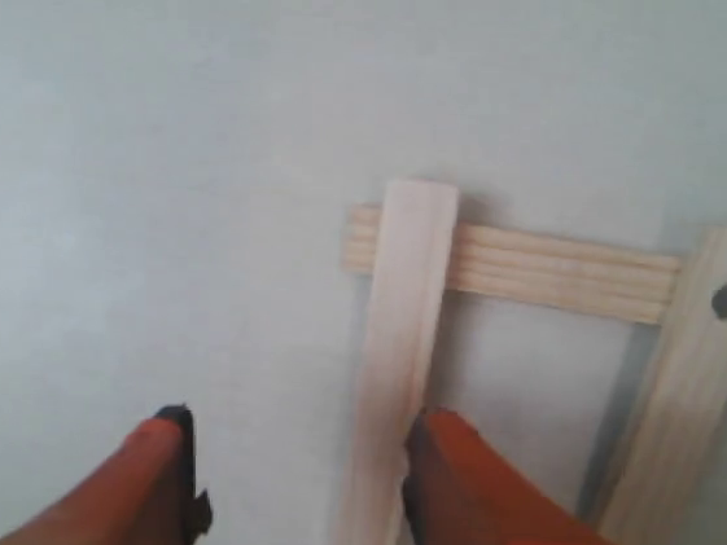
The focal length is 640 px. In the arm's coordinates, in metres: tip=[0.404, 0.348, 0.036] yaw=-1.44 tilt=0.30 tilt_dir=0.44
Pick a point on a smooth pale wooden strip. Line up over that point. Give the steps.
Smooth pale wooden strip: pixel (420, 207)
Spot straight below the gripper: (322, 393)
Offset right in the picture ~ 0.023 m
Offset up in the picture ~ 0.048 m
Picture right, in the arm's axes = (cos(yaw), sin(yaw)) = (cos(-1.44), sin(-1.44)) = (0.130, -0.991)
Picture up, in the arm's axes = (-sin(yaw), cos(yaw)) = (0.991, 0.130)
Move = offset right * picture right + offset up * picture up = 0.023 * (0.130, -0.991) + 0.048 * (0.991, 0.130) = (0.051, -0.017) m
Goal = tip + move = (0.404, 0.348) + (0.051, -0.017) = (0.455, 0.331) m
Distance to move = sqrt(0.051**2 + (-0.017)**2) = 0.054 m
Lined up before the move (within 0.02 m)? 0.054 >= 0.02, so no
